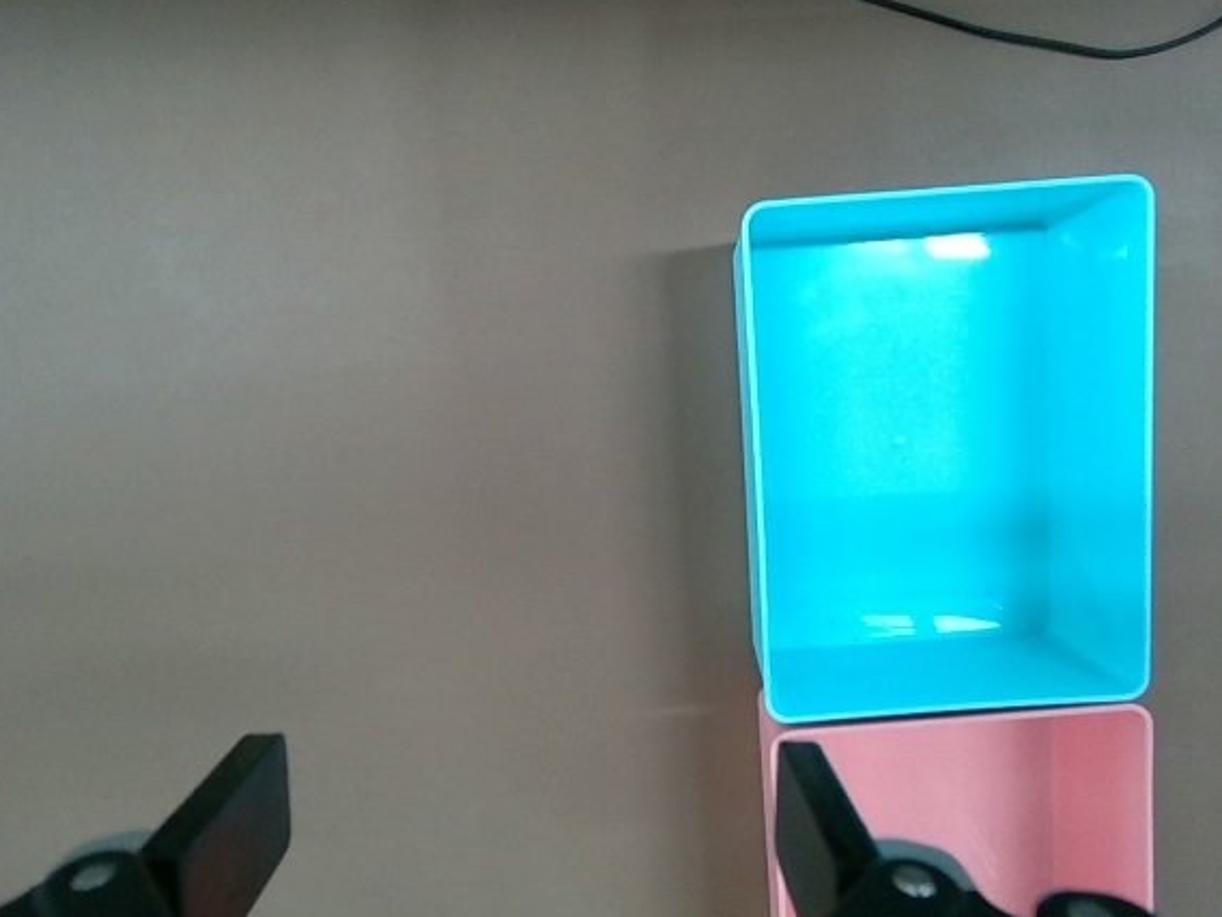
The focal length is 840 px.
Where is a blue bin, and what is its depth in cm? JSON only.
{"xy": [945, 345], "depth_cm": 58.6}
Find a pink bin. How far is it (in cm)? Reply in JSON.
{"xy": [1035, 797], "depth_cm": 61.3}
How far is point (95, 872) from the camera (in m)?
0.106
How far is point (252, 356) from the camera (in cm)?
59.2
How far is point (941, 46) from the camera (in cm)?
56.2
